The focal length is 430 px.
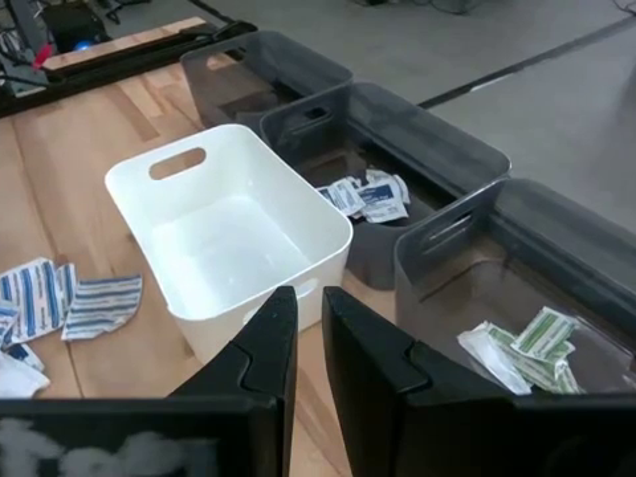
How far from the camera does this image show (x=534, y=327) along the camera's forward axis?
32.9 cm

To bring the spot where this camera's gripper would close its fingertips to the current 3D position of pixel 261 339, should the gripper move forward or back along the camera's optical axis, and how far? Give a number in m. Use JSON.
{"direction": "back", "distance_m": 0.035}

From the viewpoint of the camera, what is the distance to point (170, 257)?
39.1 centimetres

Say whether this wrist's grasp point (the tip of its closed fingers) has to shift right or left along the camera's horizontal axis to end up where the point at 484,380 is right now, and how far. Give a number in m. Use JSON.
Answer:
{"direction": "right", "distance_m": 0.024}

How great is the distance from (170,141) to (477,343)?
42.1cm

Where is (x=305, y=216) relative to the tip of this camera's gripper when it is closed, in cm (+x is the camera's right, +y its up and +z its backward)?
(-1.1, 3.7, -25.3)

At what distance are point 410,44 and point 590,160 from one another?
4.702 ft

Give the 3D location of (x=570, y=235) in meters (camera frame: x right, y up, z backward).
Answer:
(0.180, 0.002, -0.325)

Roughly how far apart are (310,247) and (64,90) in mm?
512

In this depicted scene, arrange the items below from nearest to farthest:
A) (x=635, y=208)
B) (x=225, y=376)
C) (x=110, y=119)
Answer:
(x=225, y=376) → (x=110, y=119) → (x=635, y=208)

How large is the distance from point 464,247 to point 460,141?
0.314 ft

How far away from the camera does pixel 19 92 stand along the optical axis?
1.940ft

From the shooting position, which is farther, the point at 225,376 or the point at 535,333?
the point at 535,333

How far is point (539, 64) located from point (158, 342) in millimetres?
2937

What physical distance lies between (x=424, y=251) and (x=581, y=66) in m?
2.864

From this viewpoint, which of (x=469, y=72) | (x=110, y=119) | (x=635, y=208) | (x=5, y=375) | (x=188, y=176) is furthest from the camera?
(x=469, y=72)

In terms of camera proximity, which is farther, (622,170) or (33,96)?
(622,170)

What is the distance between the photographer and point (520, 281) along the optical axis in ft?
1.206

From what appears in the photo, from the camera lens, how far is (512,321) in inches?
13.41

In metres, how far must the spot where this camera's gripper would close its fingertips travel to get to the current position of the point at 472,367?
0.236

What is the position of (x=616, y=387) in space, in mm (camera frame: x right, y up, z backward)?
(196, -99, -302)

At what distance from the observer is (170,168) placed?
1.362ft

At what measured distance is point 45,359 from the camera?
31.5 centimetres

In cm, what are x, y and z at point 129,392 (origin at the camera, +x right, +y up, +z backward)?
(-13.7, -11.2, -29.8)

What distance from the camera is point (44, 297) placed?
13.88 inches

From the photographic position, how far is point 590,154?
79.64 inches
